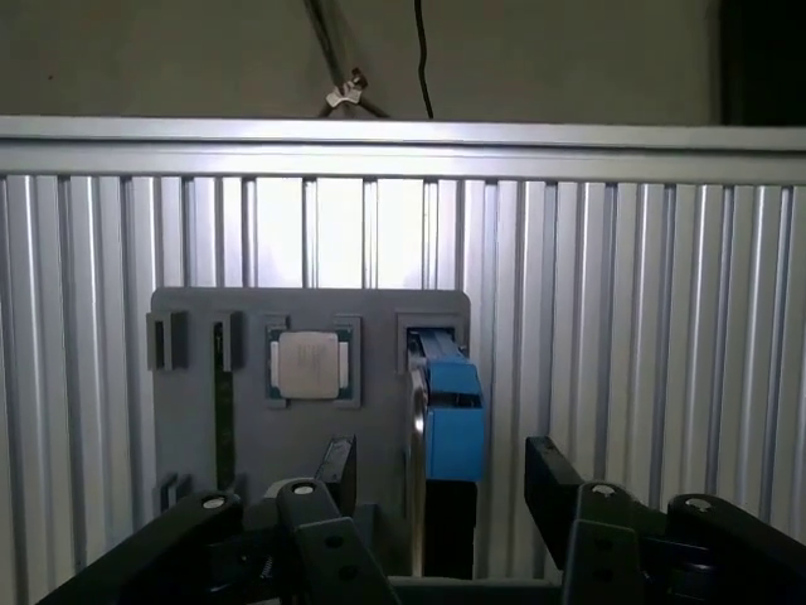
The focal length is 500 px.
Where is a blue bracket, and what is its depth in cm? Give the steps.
Position in the image: (457, 409)
Endpoints: (429, 407), (484, 402)
Apparent size = sqrt((484 - 429)^2 + (407 - 402)^2) = 55 px
Actual size: about 2.1 cm
Depth = focal length * actual size / apparent size = 500 * 2.1 / 55 = 19.1 cm
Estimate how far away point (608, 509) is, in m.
0.10
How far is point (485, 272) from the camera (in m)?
0.33
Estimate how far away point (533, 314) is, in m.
0.33
